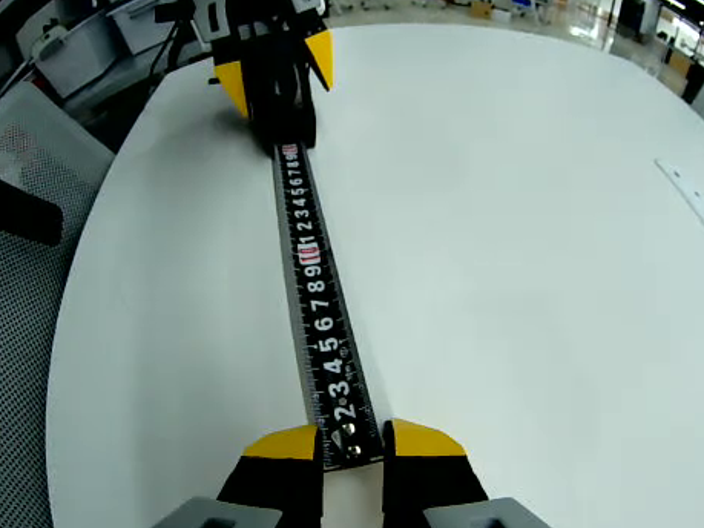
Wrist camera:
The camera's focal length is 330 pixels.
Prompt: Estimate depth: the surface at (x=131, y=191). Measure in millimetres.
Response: 234 mm.

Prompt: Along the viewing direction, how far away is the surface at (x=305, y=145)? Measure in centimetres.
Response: 23.5 cm.

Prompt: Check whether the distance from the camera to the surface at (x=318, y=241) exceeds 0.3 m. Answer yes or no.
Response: No.

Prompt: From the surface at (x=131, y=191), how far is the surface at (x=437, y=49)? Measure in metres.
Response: 0.406 m.

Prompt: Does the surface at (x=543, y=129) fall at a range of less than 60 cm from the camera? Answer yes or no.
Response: Yes.

